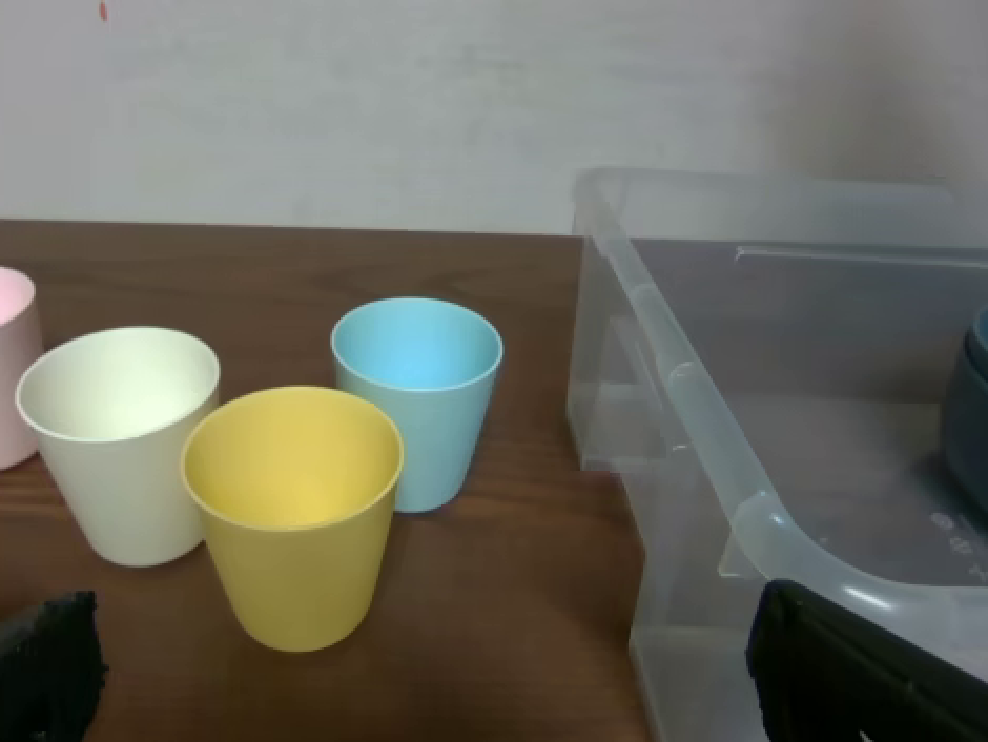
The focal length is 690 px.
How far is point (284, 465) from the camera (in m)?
0.280
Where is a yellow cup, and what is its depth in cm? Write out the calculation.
Location: (293, 455)
Edges: (268, 392), (352, 630)
Size in pixels = sqrt((352 - 268)^2 + (630 - 392)^2) = 252 px
True size: about 9.9 cm
Depth = focal length * true size / size in pixels = 690 * 9.9 / 252 = 27.1 cm
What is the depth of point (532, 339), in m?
0.471
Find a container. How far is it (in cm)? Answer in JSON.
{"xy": [783, 295], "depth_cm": 37.6}
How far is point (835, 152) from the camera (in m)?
0.577
